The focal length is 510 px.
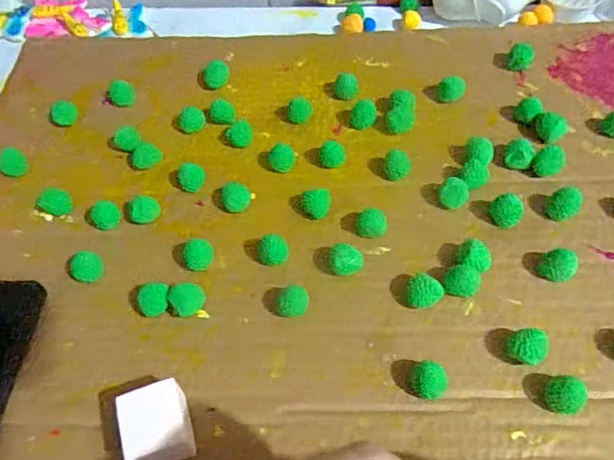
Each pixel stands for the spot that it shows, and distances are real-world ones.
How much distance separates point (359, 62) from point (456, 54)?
8.2cm

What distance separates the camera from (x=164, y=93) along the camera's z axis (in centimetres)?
43.3

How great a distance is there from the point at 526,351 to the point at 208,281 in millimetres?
189

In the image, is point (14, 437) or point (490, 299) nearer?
point (14, 437)

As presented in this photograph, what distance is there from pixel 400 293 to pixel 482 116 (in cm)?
16.9

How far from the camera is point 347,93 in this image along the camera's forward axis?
415 millimetres

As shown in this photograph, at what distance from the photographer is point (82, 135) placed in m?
0.41

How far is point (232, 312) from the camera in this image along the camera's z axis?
1.020 feet

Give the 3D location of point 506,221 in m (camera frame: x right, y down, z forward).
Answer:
(0.128, -0.006, 0.334)

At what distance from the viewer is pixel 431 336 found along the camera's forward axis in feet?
0.98

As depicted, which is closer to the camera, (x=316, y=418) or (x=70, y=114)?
(x=316, y=418)

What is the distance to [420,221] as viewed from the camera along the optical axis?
349 millimetres

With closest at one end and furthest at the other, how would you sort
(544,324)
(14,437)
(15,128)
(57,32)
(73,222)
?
(14,437) → (544,324) → (73,222) → (15,128) → (57,32)

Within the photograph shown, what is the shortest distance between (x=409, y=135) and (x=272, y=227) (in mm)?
131

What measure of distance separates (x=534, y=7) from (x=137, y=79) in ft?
1.19

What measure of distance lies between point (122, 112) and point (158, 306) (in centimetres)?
19.3

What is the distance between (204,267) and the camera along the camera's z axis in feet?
1.07

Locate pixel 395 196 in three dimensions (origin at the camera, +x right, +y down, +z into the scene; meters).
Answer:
(0.062, -0.024, 0.362)

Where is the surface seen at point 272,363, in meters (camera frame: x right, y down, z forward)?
(-0.019, 0.076, 0.289)

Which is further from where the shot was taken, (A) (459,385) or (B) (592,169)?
(B) (592,169)

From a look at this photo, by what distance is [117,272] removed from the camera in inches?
12.90

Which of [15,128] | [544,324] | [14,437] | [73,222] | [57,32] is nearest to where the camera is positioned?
[14,437]

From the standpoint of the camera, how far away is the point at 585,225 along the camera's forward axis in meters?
0.34
